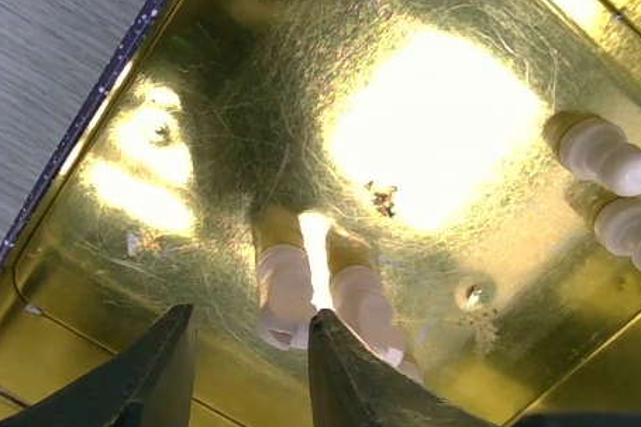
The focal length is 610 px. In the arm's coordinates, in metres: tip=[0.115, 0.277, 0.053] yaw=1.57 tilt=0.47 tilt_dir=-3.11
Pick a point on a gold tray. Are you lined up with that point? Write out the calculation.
Gold tray: pixel (340, 76)
Going straight down, the gripper lands at: (251, 265)
Gap right in the picture: about 0.024 m
Gap up in the picture: about 0.052 m
Picture right, in the arm's axes = (cos(yaw), sin(yaw)) = (cos(1.57), sin(1.57)) = (0.001, 1.000)
Picture up, in the arm's axes = (-sin(yaw), cos(yaw)) = (-1.000, 0.001)
Move = gap right * picture right + gap up * picture up = 0.024 * (0.001, 1.000) + 0.052 * (-1.000, 0.001) = (-0.052, 0.024) m
Goal = tip + move = (0.115, 0.277) + (-0.052, 0.024) = (0.063, 0.301) m
Distance to move = sqrt((-0.052)^2 + 0.024^2) = 0.057 m
Lined up (within 0.02 m)? 0.057 >= 0.02, so no
